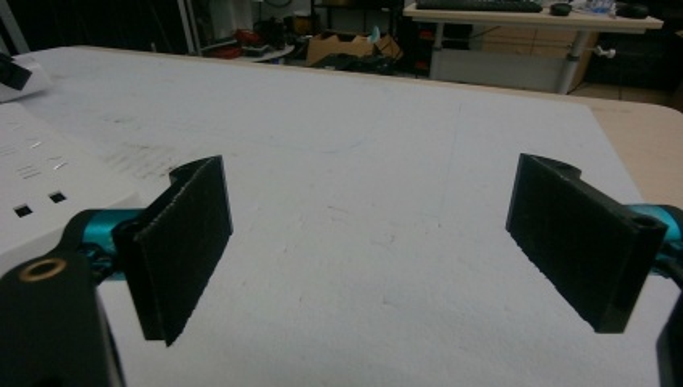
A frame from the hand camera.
Estimate how far from the lens the surface at 429,294 is. Report lengths in cm. Format: JSON
Answer:
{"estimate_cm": 16.1}
Is the surface at 140,218 nearer to the point the photo was taken from than the surface at 171,21? Format: JSON
Answer:
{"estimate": true}
I'd like the distance from the camera to the surface at 242,65. Report lengths in cm. Format: JSON
Answer:
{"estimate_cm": 49.4}
Assess if the surface at 434,270 is at a larger distance from the camera than the surface at 211,321. Format: JSON
Answer:
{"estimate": true}
Guess how far the surface at 321,278 is from the lens. Report lengths in cm. Format: JSON
Answer:
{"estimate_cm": 16.9}
